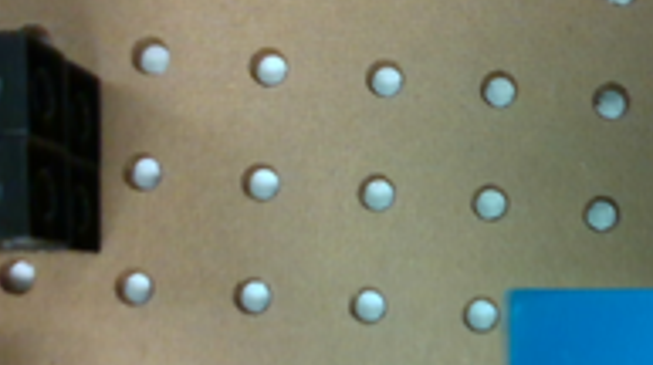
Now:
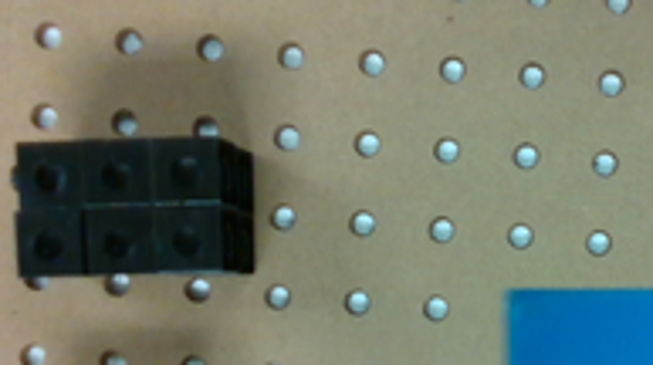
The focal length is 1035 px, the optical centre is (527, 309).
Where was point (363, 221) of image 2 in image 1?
[263, 179]
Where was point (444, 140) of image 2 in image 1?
[382, 64]
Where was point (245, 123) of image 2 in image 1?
[90, 35]
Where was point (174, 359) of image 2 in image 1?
out of view
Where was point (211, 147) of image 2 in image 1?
[15, 46]
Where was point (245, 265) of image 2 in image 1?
[80, 237]
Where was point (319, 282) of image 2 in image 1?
[197, 266]
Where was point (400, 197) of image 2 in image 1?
[317, 145]
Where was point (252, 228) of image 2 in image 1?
[96, 186]
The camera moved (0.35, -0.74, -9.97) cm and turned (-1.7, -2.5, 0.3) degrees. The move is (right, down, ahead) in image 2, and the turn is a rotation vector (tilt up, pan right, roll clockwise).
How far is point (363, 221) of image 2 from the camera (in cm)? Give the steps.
Same point in image 1: (263, 179)
Lens distortion: small
Corrected for the turn = (263, 179) rotated by (1.7, 2.5, -0.3) degrees = (309, 150)
Parallax in y = 150 − 221 = -71 px
Pixels from centre = 150 − 309 = -159 px
Depth = (focal length × move down − pixels from centre × move ahead) ÷ parallax = (1035 × (-0.74) − (-159) × (-9.97)) ÷ (-71) = (-765.9 − 1585.23) ÷ (-71) = -2351.13 ÷ (-71) = 33.1 cm
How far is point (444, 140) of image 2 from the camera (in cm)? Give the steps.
Same point in image 1: (382, 64)
Lens distortion: small
Corrected for the turn = (382, 64) rotated by (1.7, 2.5, -0.3) degrees = (426, 33)
Parallax in y = 33 − 140 = -107 px
Pixels from centre = 33 − 309 = -276 px
Depth = (focal length × move down − pixels from centre × move ahead) ÷ parallax = (1035 × (-0.74) − (-276) × (-9.97)) ÷ (-107) = (-765.9 − 2751.72) ÷ (-107) = -3517.62 ÷ (-107) = 32.9 cm
